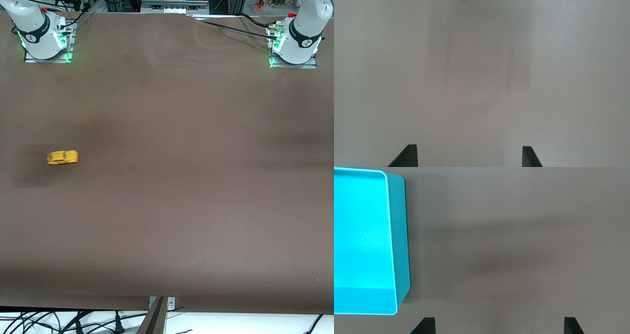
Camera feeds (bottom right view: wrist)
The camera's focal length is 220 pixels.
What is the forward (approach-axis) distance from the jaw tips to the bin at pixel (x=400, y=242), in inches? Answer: Around 13.2 inches forward.
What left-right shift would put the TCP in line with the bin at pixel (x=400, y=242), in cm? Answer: Estimate: 25.0 centimetres left.
